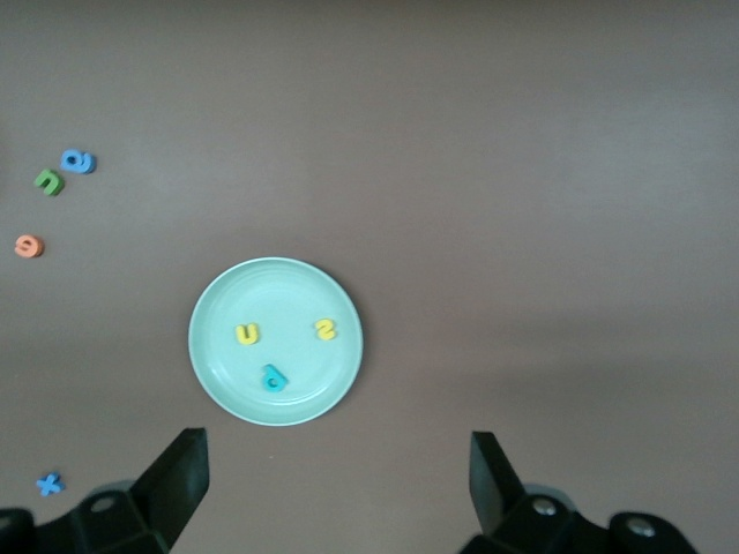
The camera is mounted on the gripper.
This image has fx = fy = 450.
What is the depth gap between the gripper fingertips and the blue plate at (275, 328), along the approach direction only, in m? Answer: 0.366
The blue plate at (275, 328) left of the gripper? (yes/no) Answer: yes
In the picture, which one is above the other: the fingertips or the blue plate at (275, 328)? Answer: the blue plate at (275, 328)
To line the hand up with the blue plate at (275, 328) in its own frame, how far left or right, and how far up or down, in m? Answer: left: 0.101, down: 0.042
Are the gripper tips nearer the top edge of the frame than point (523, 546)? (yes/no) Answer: yes
